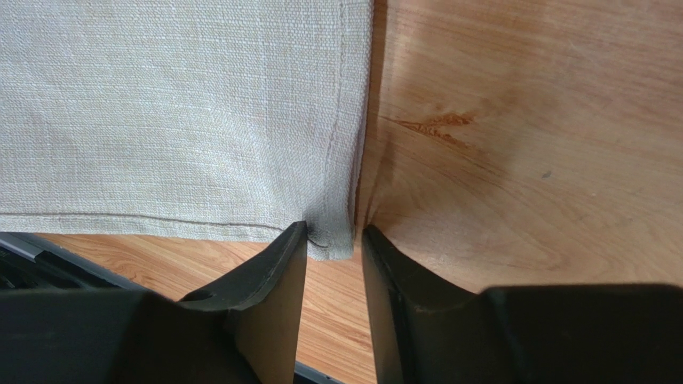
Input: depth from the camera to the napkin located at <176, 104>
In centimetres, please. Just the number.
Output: 14.2
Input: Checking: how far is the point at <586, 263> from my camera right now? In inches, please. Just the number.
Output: 4.8
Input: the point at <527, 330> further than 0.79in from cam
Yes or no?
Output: yes
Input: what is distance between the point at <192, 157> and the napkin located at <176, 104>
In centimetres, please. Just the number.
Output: 2.5
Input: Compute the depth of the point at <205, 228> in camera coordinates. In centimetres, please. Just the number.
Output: 17.6
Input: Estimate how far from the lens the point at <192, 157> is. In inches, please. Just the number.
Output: 6.1
